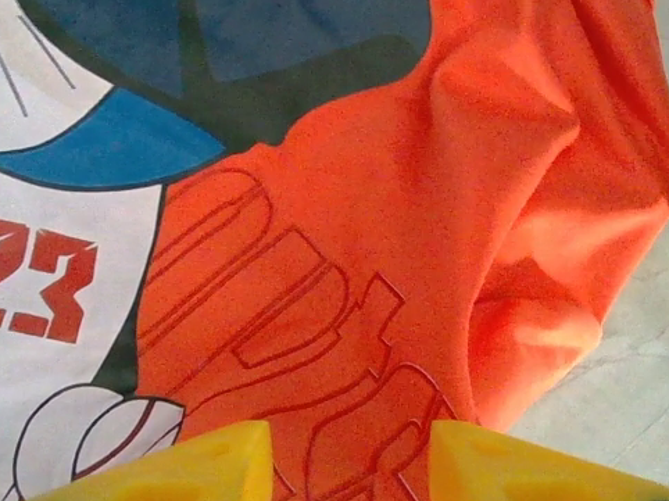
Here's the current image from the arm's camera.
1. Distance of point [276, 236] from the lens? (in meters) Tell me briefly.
Close to 0.158 m.
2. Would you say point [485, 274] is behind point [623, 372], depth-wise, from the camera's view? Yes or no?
no
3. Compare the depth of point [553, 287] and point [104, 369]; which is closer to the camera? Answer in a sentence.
Point [104, 369] is nearer the lens.
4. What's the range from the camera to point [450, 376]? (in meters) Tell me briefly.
Roughly 0.152 m from the viewpoint.
